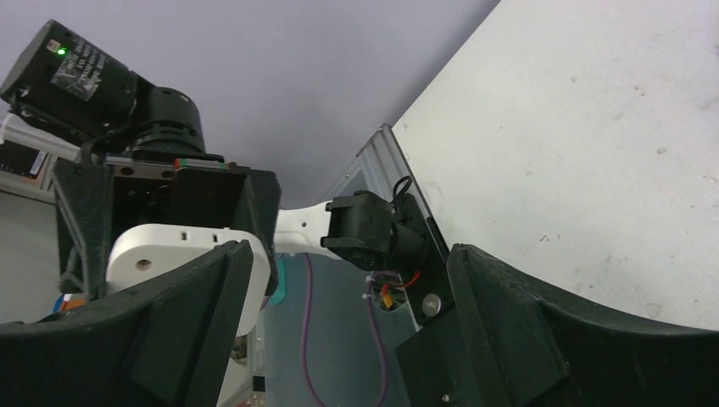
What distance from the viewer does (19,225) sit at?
2.479 meters

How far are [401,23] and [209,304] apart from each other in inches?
23.01

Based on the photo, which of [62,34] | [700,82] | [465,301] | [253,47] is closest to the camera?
[465,301]

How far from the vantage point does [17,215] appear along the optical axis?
8.235 ft

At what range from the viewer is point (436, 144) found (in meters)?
0.581

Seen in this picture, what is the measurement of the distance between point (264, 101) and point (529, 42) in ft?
1.372

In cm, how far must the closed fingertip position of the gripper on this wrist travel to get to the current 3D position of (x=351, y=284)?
49.9

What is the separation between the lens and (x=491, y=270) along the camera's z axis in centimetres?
10.6

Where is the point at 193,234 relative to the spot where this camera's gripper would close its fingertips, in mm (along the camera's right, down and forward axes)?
(-67, -5, 7)

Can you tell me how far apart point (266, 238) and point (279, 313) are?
0.668 m

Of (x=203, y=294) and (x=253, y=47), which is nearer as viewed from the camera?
(x=203, y=294)

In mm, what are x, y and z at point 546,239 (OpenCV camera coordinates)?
(201, 39, 388)

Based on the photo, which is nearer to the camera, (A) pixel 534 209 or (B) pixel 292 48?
(A) pixel 534 209

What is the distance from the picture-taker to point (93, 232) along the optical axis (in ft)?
0.509

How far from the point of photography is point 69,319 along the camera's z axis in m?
0.069

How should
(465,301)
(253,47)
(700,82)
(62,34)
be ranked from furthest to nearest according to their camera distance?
1. (253,47)
2. (700,82)
3. (62,34)
4. (465,301)

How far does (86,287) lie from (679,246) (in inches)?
15.76

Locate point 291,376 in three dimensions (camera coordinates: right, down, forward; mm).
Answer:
(-123, 325, 688)

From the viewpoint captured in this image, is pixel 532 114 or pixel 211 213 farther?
pixel 532 114

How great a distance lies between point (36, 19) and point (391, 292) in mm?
607

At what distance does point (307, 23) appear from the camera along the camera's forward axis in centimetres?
55.7

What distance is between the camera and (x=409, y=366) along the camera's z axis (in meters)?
0.471

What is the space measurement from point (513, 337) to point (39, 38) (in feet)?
0.987

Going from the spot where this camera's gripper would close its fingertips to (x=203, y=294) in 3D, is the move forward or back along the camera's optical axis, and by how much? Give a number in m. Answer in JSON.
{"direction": "back", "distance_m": 0.046}

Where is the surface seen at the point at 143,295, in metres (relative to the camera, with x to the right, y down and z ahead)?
(-0.051, 0.022, 0.087)

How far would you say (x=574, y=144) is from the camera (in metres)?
0.398

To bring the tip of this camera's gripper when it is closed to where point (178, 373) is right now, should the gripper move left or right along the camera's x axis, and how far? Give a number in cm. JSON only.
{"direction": "left", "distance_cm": 4.1}
